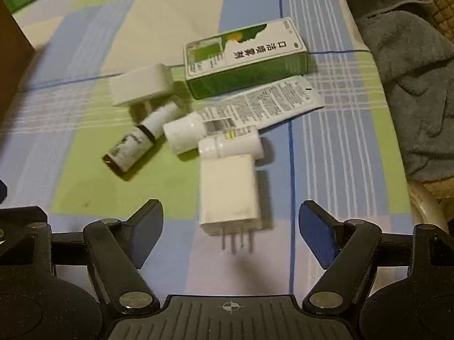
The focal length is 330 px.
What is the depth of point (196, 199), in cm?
25.3
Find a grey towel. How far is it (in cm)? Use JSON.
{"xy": [420, 66], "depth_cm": 55.3}
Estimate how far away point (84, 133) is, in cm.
32.2
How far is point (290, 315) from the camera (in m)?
0.053
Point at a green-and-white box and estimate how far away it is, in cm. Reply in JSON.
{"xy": [266, 52], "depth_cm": 29.2}
